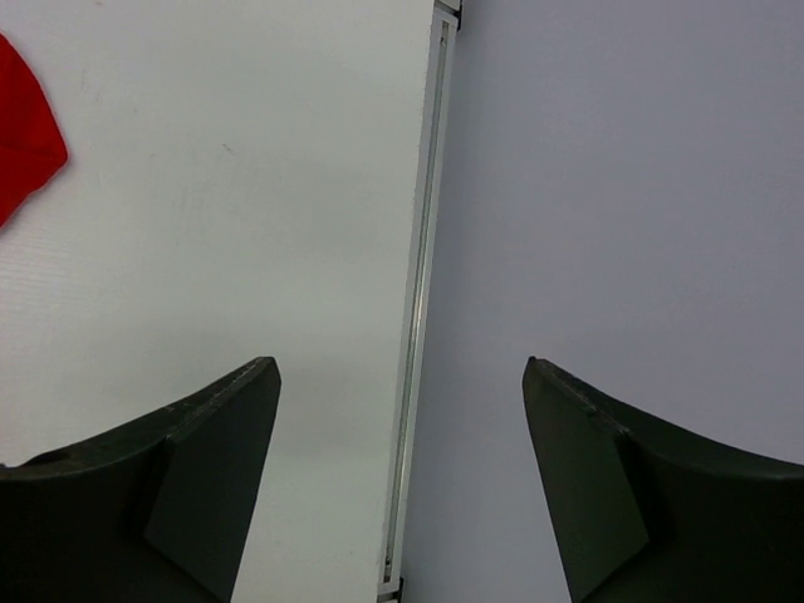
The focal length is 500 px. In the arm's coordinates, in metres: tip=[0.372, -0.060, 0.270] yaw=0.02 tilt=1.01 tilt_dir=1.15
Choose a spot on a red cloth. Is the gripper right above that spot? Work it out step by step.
Red cloth: at (32, 143)
Spot straight below the gripper: (206, 333)
Error right in the image ≈ -0.109 m
Error up in the image ≈ 0.124 m
Image right, in the arm's axes = (cos(yaw), sin(yaw)) = (cos(0.02), sin(0.02)) = (1.000, 0.020)
Image up, in the arm's axes = (-sin(yaw), cos(yaw)) = (-0.020, 1.000)
Move = error right · image right + error up · image up = -0.109 · (1.000, 0.020) + 0.124 · (-0.020, 1.000) = (-0.111, 0.122) m
New position = tip + move = (0.372, -0.060) + (-0.111, 0.122) = (0.261, 0.062) m
Length of the move = √((-0.111)² + 0.122²) = 0.165 m
Lined up (within 0.02 m)? 0.165 ≥ 0.02, so no
